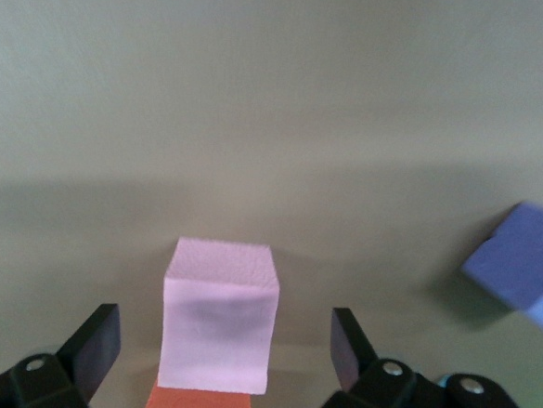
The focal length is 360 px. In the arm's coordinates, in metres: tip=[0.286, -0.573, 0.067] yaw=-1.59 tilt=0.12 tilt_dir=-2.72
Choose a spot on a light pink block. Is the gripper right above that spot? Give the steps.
Light pink block: pixel (219, 315)
Where the gripper would land: (226, 314)
Offset right in the picture: about -0.003 m
Offset up in the picture: about 0.000 m
Picture right, in the arm's axes = (cos(yaw), sin(yaw)) = (cos(-1.59), sin(-1.59)) = (-0.019, -1.000)
Picture up, in the arm's axes = (-sin(yaw), cos(yaw)) = (1.000, -0.019)
Move = offset right * picture right + offset up * picture up = -0.003 * (-0.019, -1.000) + 0.000 * (1.000, -0.019) = (0.000, 0.003) m
New position = tip + move = (0.286, -0.573) + (0.000, 0.003) = (0.286, -0.570) m
Length of the move = sqrt(0.000^2 + 0.003^2) = 0.003 m
Lined up (within 0.02 m)? 0.003 < 0.02, so yes
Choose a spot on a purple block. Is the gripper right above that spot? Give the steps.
Purple block: pixel (510, 263)
Where the gripper would land: (226, 314)
Offset right in the picture: about 0.163 m
Offset up in the picture: about 0.009 m
Picture right, in the arm's axes = (cos(yaw), sin(yaw)) = (cos(-1.59), sin(-1.59)) = (-0.019, -1.000)
Picture up, in the arm's axes = (-sin(yaw), cos(yaw)) = (1.000, -0.019)
Move = offset right * picture right + offset up * picture up = 0.163 * (-0.019, -1.000) + 0.009 * (1.000, -0.019) = (0.006, -0.163) m
New position = tip + move = (0.286, -0.573) + (0.006, -0.163) = (0.292, -0.736) m
Length of the move = sqrt(0.006^2 + (-0.163)^2) = 0.163 m
Lined up (within 0.02 m)? 0.163 >= 0.02, so no
